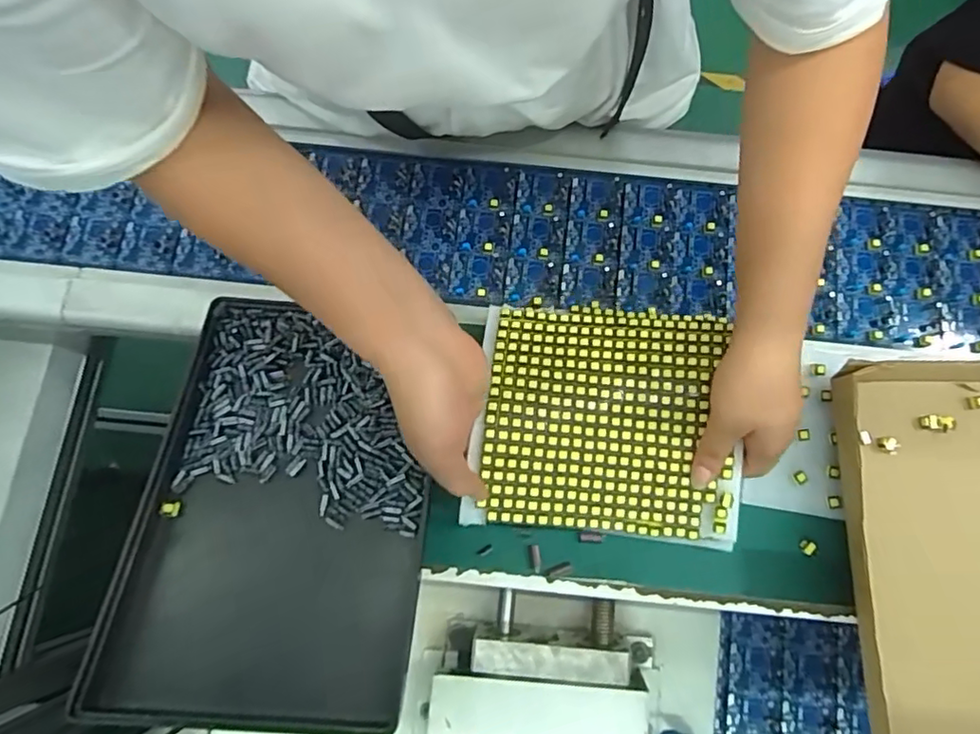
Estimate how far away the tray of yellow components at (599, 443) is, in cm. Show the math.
Opposite edges: (469, 455), (741, 455)
True span ≈ 20.5 cm
Span in the image = 741 − 469 = 272 px
Focal length ≈ 570 px
Depth = focal length × true span / span in the image = 570 × 20.5 / 272 = 43.0 cm
